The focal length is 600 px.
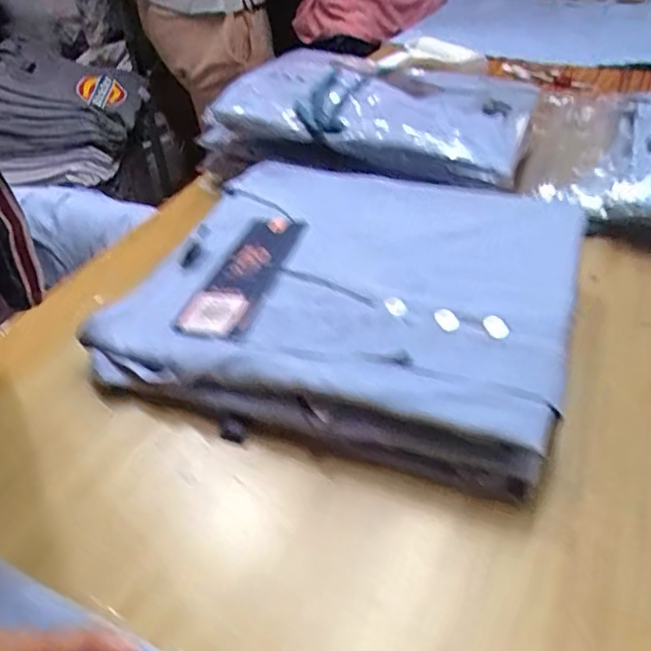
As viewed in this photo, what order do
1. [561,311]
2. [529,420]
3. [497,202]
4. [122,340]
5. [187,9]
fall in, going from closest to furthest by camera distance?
[529,420] < [561,311] < [122,340] < [497,202] < [187,9]

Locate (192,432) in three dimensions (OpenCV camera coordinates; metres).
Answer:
(-0.077, 0.062, 0.351)

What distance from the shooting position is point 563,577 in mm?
278

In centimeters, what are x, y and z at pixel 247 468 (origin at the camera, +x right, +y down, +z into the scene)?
(-4.3, 7.9, 33.3)

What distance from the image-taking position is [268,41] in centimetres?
132.3

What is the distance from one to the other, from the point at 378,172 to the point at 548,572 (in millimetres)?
310

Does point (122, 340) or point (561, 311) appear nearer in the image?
point (561, 311)

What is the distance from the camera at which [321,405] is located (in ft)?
1.063

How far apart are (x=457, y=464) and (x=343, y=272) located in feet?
0.460

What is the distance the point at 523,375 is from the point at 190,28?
4.006ft

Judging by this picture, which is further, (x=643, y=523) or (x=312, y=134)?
(x=312, y=134)

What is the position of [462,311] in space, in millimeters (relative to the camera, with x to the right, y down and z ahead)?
(78, -8, 344)

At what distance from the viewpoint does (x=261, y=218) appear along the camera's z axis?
450 millimetres

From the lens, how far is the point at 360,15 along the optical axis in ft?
3.457

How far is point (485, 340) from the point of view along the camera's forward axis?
0.327 m

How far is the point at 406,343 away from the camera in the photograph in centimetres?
32.9

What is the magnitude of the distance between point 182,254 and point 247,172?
11.5 centimetres

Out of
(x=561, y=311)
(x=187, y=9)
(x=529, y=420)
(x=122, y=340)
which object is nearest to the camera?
(x=529, y=420)

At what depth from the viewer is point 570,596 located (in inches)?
10.75

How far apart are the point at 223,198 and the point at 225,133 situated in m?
0.079

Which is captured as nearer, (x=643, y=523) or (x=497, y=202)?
(x=643, y=523)

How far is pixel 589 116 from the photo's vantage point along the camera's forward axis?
62.6 centimetres

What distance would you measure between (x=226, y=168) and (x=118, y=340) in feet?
0.793
